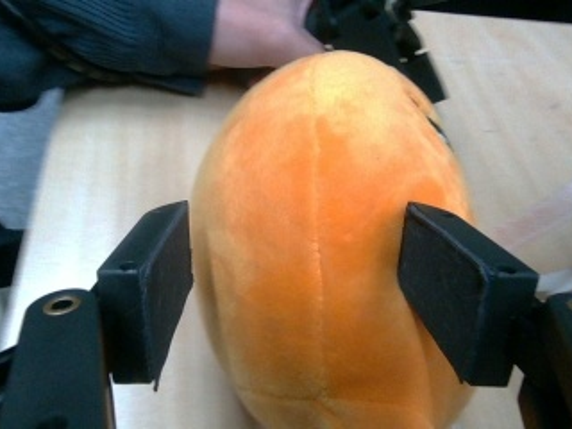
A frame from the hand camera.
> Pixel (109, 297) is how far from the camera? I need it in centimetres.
6.7
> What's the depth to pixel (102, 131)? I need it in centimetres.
23.1
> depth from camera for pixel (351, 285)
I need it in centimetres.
9.4
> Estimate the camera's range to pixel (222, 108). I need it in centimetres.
26.4
